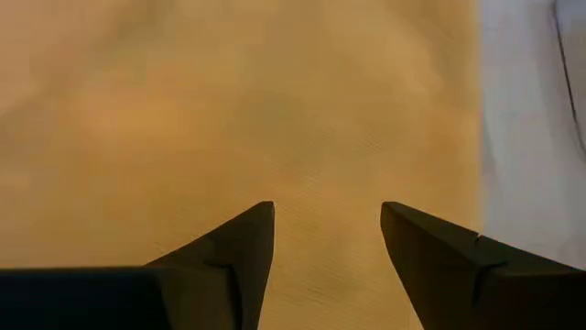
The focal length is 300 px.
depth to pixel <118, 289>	3 centimeters
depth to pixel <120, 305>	3 centimeters
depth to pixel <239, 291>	6 centimeters
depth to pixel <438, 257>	7 centimeters
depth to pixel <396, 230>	9 centimeters
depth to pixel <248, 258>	7 centimeters
